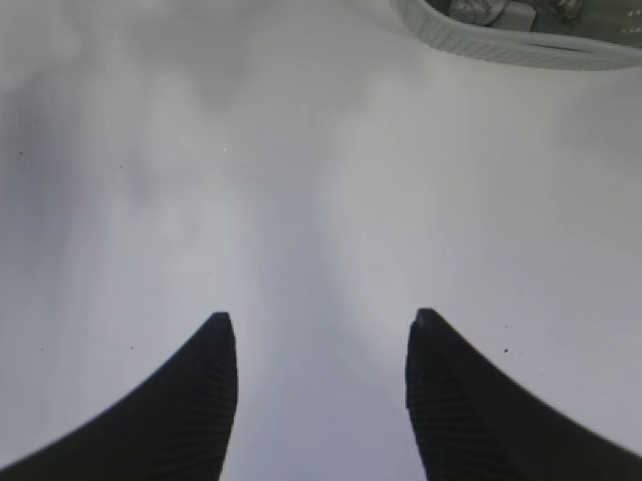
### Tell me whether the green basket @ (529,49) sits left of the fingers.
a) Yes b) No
b) No

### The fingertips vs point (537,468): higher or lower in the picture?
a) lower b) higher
b) higher

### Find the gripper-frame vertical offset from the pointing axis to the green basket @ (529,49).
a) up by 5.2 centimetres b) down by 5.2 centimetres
a) up by 5.2 centimetres

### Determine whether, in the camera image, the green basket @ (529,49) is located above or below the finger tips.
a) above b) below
a) above

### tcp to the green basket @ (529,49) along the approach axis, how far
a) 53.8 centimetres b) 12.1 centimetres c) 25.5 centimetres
b) 12.1 centimetres

